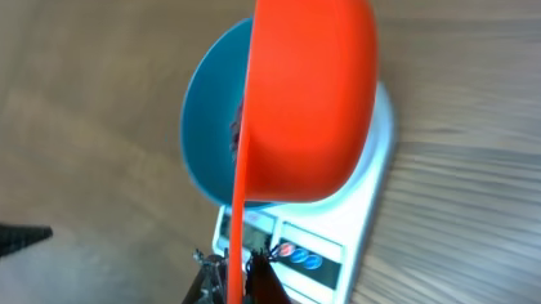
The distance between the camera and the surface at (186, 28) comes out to 58 cm.
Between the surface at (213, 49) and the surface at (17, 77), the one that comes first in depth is the surface at (213, 49).
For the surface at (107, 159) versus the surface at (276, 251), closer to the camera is the surface at (276, 251).
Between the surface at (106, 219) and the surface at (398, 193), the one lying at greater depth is the surface at (106, 219).
